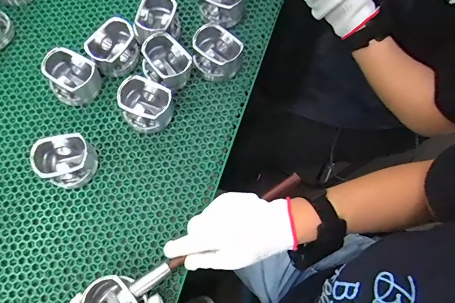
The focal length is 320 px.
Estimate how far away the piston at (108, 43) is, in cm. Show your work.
Opposite edges: (99, 27), (132, 71)
True size ≈ 8.6 cm
Size in the image = √((132 - 99)² + (71 - 27)²) = 55 px
Distance = focal length · true size / size in the image = 320 · 8.6 / 55 = 50.0 cm
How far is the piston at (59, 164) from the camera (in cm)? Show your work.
Opposite edges: (29, 160), (98, 161)
True size ≈ 9.6 cm
Size in the image = √((98 - 29)² + (161 - 160)²) = 69 px
Distance = focal length · true size / size in the image = 320 · 9.6 / 69 = 44.5 cm
